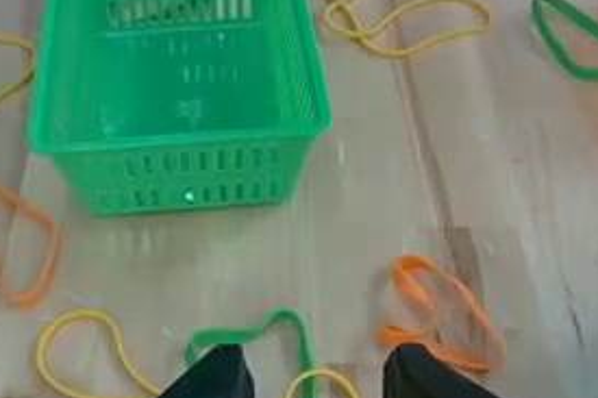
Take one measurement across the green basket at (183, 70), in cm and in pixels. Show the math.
Actual span ≈ 11.2 cm
Opposite edges: (35, 72), (319, 54)
Apparent span = sqrt((319 - 35)^2 + (72 - 54)^2) = 285 px
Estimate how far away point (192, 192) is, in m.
0.29
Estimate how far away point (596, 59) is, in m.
0.37
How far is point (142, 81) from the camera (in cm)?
35.8
